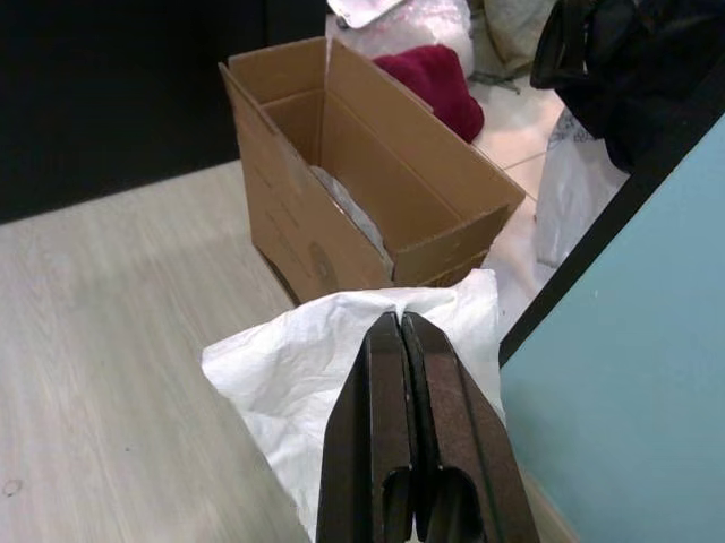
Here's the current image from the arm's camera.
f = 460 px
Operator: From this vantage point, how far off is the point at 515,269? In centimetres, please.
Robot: Close to 99.8 centimetres.
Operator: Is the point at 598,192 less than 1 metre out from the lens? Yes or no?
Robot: Yes
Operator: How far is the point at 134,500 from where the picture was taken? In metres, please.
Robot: About 0.645 metres from the camera.
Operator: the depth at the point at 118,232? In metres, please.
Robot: Close to 0.940 metres.
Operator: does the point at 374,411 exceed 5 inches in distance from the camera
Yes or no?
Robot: No
